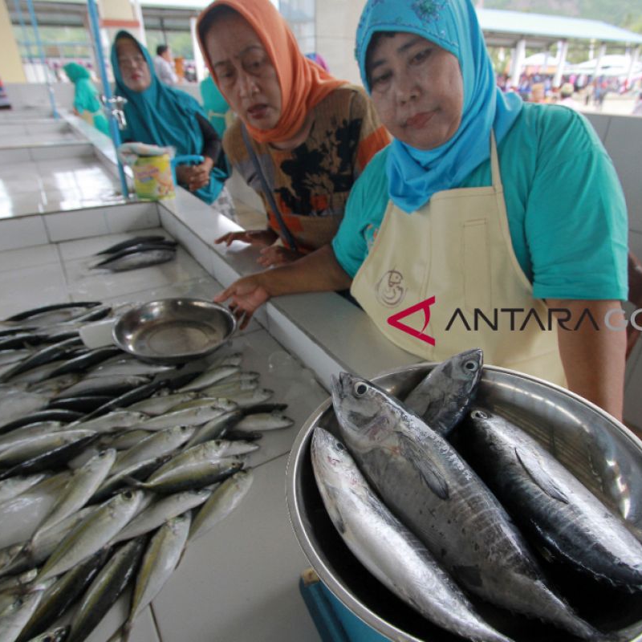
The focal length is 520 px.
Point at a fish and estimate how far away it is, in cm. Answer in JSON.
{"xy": [571, 515], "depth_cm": 44.4}
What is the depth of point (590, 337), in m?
0.729
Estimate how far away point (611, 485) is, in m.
0.491
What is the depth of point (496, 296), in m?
0.839
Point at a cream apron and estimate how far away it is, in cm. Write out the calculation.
Position in the image: (457, 279)
Edge pixels: (386, 212), (563, 383)
Apparent size = √((563 - 386)² + (383 - 212)²) = 246 px
Actual size ≈ 41.2 cm
Depth = focal length · actual size / apparent size = 520 · 41.2 / 246 = 87.1 cm
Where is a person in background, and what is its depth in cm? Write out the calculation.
Position in the image: (169, 123)
Edge pixels: (114, 42), (233, 216)
Apparent size = √((233 - 114)² + (216 - 42)²) = 211 px
Actual size ≈ 84.4 cm
Depth = focal length · actual size / apparent size = 520 · 84.4 / 211 = 208.0 cm
